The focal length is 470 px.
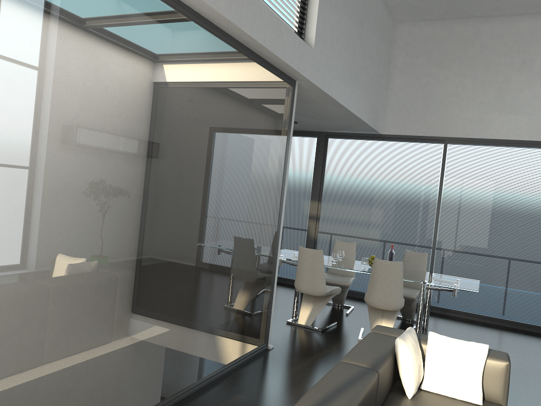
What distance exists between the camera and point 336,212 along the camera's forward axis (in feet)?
26.0

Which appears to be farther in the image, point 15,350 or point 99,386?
point 99,386

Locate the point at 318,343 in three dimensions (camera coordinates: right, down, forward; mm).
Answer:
(516, 1520, 5056)

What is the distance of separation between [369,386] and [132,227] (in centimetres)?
158

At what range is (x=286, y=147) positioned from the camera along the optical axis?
4621mm

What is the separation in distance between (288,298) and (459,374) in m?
4.20

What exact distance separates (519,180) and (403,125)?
1.87 metres

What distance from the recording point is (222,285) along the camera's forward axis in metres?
3.77

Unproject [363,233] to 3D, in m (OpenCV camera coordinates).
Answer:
(1.52, 0.51, 7.69)

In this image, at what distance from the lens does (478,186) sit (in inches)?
275

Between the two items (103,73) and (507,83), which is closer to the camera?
(103,73)

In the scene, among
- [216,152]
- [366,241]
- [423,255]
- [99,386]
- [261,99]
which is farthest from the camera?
[366,241]

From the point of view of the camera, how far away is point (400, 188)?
24.5ft

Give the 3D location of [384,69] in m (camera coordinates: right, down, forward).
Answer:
(1.78, -2.08, 7.32)

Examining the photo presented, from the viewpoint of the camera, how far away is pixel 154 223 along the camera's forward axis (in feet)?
9.61

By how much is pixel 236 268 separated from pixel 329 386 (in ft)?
6.00

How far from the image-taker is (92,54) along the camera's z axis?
2.35 meters

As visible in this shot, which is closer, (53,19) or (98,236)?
(53,19)

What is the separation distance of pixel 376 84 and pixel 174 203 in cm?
480

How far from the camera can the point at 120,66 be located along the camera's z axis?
8.30ft

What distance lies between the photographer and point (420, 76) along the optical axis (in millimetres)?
7374

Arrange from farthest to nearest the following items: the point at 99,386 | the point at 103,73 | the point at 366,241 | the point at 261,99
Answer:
the point at 366,241
the point at 261,99
the point at 99,386
the point at 103,73

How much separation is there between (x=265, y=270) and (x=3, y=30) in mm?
3084
